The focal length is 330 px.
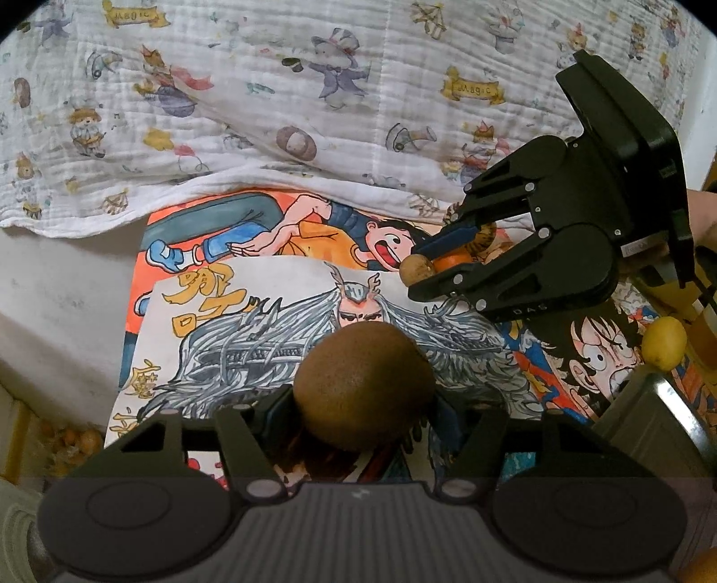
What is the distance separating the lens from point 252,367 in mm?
174

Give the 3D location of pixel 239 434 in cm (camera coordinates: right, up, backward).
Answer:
(-3.4, -3.4, -8.3)

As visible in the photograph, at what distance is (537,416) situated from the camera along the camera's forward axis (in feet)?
0.620

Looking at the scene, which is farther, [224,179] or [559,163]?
[224,179]

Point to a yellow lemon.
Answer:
(664, 343)

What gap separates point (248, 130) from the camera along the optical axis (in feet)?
0.812

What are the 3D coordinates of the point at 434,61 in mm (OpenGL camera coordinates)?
(62, 214, -221)

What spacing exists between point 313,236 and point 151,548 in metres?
0.255

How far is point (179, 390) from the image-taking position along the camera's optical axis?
0.150 m

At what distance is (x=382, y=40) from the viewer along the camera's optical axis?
0.203 meters

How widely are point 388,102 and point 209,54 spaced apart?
6.31 inches

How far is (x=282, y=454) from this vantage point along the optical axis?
0.461 ft

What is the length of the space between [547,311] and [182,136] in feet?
1.052

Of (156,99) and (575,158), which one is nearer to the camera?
(575,158)

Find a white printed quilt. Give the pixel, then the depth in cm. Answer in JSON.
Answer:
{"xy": [269, 112], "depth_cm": 23.9}

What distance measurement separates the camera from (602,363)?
0.235m

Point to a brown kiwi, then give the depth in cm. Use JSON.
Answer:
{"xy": [364, 386], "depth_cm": 12.9}

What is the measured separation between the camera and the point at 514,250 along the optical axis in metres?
0.178

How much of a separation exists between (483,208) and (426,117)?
0.381 ft

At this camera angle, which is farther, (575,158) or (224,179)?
(224,179)
